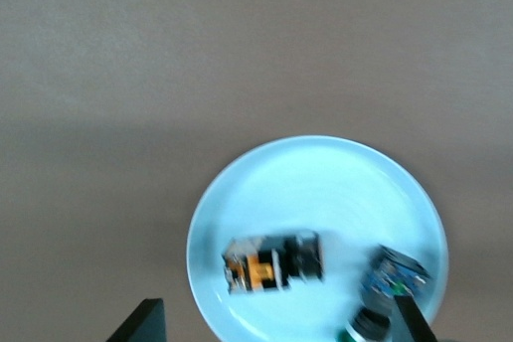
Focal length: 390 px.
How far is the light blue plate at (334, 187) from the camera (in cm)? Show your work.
Physical size ≈ 18.6 cm
Edges: (218, 337), (409, 175)
Apparent size = √((409 - 218)² + (337 - 175)²) = 250 px
Distance from the camera = focal length · physical size / apparent size = 390 · 18.6 / 250 = 29.0 cm
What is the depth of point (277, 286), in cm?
25.8
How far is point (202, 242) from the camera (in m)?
0.286
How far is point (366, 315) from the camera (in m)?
0.276
